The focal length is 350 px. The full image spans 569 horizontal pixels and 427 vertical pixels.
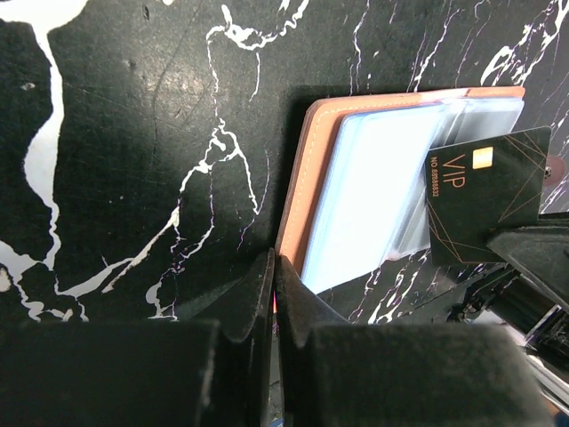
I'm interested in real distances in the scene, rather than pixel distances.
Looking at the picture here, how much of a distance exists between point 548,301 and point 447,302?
145mm

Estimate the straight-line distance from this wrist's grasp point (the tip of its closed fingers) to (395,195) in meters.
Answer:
0.067

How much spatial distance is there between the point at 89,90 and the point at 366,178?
104 mm

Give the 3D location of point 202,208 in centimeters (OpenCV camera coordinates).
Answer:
(-2.5, -0.2, 11.5)

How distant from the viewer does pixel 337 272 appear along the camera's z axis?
17.1 centimetres

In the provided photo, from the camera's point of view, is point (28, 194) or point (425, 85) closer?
point (28, 194)

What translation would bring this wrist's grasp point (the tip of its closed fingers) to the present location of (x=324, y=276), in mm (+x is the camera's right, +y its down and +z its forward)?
(24, 10, 17)

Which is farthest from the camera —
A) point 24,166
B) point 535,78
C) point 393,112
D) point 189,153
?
point 535,78

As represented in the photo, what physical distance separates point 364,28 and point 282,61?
3.2cm

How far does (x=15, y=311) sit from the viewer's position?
0.321 ft

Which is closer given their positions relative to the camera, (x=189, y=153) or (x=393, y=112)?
(x=189, y=153)

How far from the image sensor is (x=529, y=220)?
0.595 ft

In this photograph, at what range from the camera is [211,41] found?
0.087 metres

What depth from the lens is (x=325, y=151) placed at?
120mm

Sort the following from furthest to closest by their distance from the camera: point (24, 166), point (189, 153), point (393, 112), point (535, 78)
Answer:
point (535, 78), point (393, 112), point (189, 153), point (24, 166)

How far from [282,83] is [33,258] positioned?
0.085 metres

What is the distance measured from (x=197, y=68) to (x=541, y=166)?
16.3 cm

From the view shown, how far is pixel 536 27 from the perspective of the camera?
0.558 feet

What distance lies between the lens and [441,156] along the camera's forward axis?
165mm

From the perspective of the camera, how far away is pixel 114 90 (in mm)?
81

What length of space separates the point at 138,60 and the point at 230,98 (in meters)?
0.027

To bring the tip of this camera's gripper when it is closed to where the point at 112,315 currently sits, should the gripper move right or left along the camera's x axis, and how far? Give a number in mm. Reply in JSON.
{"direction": "left", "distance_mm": 55}

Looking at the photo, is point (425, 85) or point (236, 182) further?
point (425, 85)

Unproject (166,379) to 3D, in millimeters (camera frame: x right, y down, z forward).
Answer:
(-10, 14, 31)

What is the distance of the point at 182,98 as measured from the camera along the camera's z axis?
9.1 cm

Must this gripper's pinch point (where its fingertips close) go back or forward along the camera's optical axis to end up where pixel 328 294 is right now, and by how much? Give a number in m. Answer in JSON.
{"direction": "forward", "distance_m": 0.053}

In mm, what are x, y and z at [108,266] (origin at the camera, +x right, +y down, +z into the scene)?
(-52, 16, 107)
